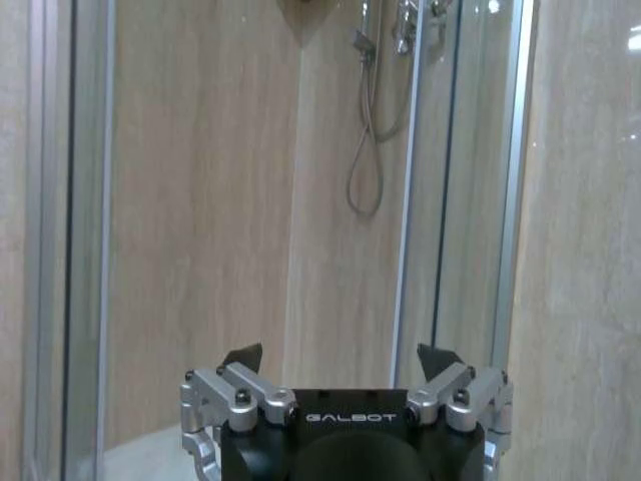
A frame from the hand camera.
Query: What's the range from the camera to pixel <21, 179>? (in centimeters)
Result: 80.1 centimeters
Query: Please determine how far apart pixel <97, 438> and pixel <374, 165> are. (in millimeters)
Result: 926 millimeters
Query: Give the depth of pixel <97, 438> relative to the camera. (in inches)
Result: 21.6 inches
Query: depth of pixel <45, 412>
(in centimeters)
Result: 84.6 centimeters
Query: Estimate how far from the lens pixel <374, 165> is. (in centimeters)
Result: 113.1 centimeters
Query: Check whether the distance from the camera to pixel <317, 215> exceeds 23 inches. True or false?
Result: True
